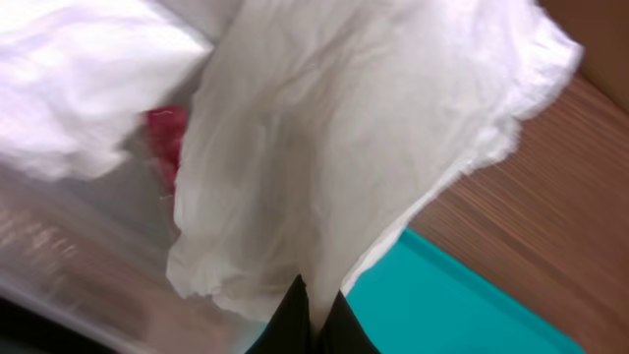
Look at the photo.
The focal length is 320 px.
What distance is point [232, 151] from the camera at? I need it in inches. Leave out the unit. 9.4
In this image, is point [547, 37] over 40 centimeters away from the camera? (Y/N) N.
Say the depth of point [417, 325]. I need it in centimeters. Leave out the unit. 29.0
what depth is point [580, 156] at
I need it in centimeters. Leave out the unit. 30.1
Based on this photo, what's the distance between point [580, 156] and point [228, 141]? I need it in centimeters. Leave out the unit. 32.4
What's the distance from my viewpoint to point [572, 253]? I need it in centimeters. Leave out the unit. 30.6
